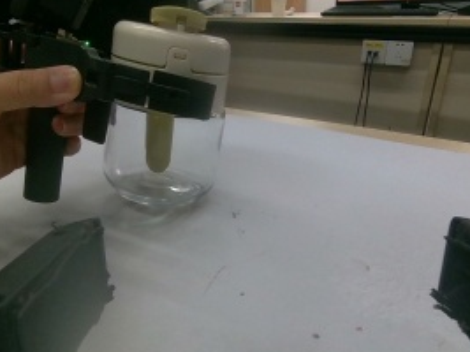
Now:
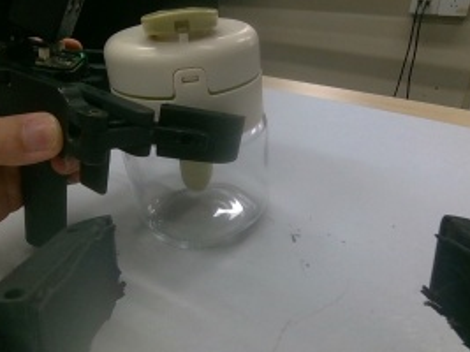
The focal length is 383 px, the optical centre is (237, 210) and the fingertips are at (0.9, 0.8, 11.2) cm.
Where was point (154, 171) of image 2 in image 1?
[123, 149]
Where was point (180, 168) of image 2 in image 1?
[142, 145]
